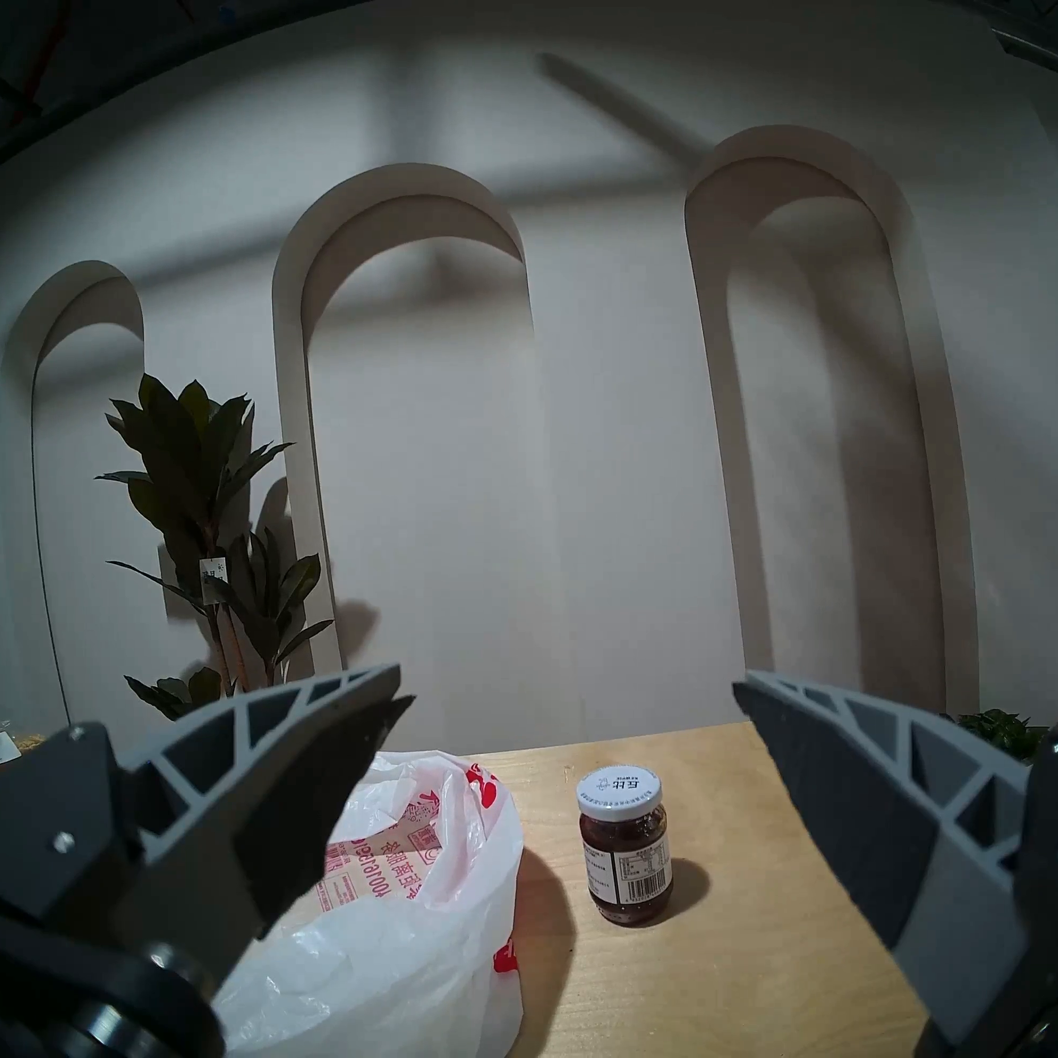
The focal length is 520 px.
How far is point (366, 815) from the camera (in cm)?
40.5
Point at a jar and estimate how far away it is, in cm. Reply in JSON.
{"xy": [622, 820], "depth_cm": 30.7}
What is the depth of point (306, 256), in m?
1.643
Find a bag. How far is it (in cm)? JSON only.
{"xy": [394, 956], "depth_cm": 21.4}
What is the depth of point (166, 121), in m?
1.505
